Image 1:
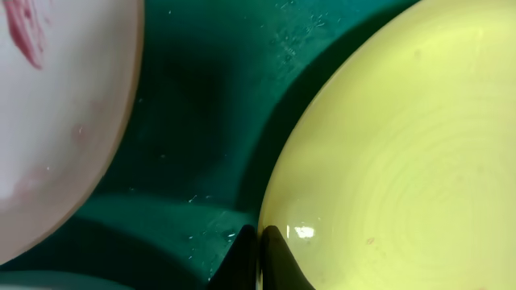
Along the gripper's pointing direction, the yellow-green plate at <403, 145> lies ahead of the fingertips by 2 centimeters.
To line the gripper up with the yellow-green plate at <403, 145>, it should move 6 centimeters to the right and 3 centimeters up.
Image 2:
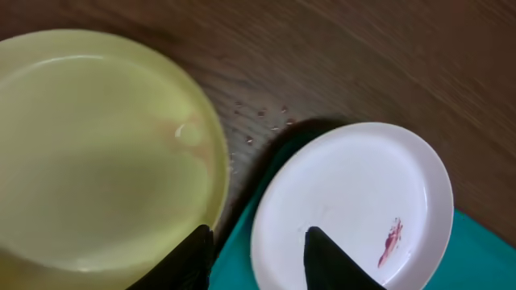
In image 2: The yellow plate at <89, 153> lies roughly 16 centimeters from the fingertips.
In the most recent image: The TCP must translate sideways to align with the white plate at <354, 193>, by 8 centimeters to the right.
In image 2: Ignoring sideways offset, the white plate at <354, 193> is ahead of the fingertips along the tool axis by 12 centimeters.
